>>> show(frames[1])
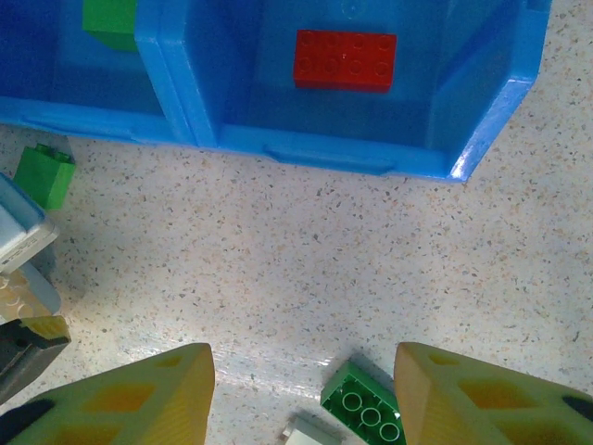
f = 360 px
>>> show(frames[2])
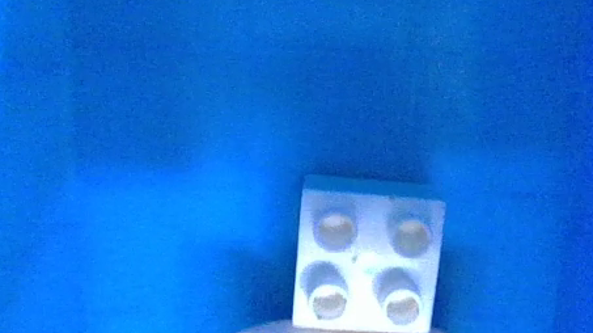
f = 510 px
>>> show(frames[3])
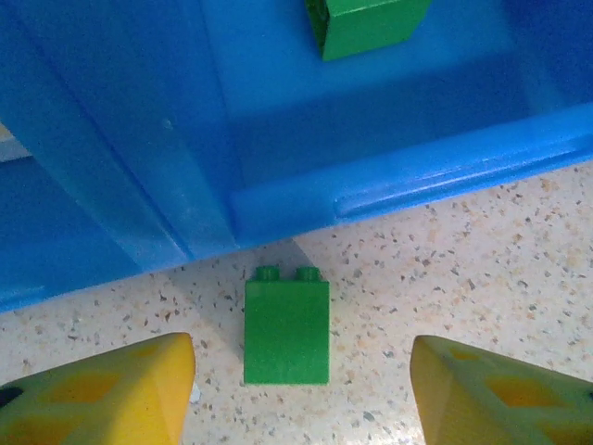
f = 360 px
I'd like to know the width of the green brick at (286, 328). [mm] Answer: 31 millimetres.
